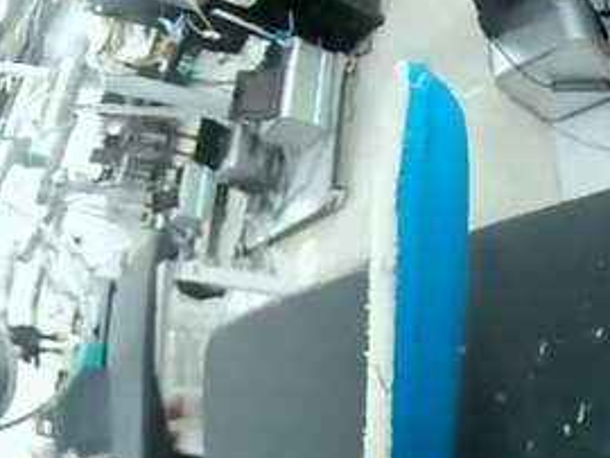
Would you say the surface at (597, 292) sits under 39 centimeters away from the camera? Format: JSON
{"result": true}
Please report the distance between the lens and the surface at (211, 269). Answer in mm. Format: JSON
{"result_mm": 1335}
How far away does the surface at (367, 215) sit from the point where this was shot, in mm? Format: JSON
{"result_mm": 1709}
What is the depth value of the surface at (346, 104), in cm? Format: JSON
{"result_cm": 205.0}
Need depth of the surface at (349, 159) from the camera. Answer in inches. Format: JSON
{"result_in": 75.6}
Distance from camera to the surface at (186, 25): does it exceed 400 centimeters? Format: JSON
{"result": false}
